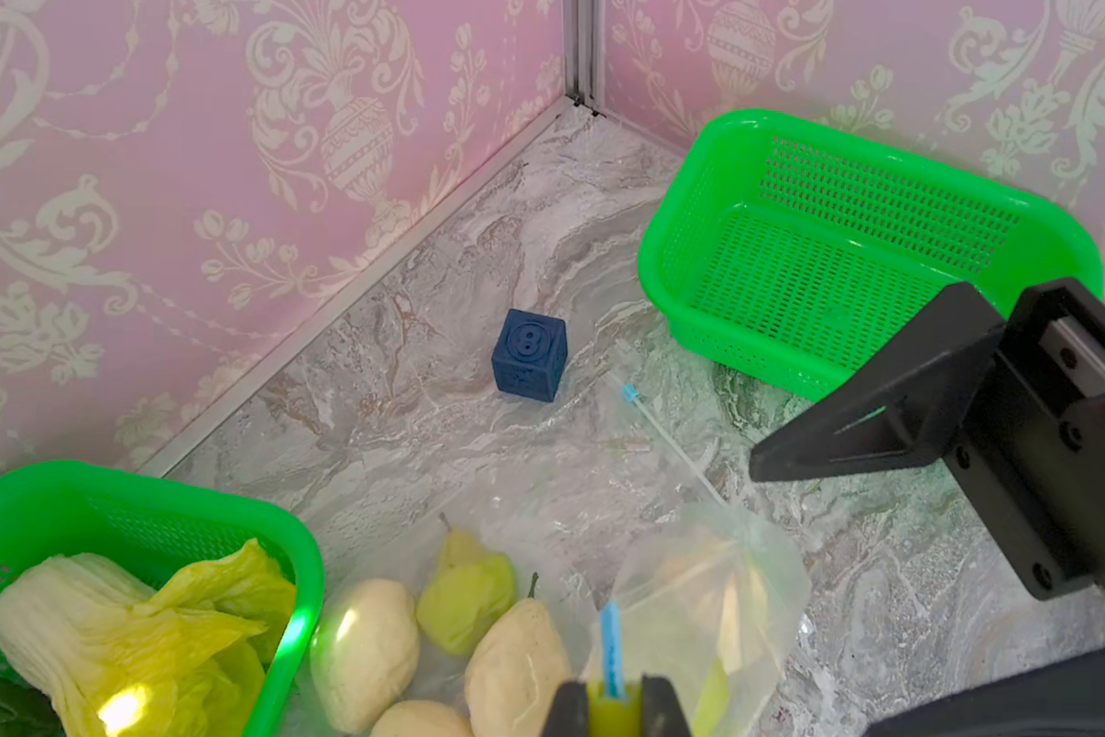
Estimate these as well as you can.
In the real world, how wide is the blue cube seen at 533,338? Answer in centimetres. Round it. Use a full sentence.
Measured across, the blue cube seen at 533,338 comes to 6 centimeters.
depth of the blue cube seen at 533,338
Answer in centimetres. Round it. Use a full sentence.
From where the picture was taken, the blue cube seen at 533,338 is about 55 centimeters away.
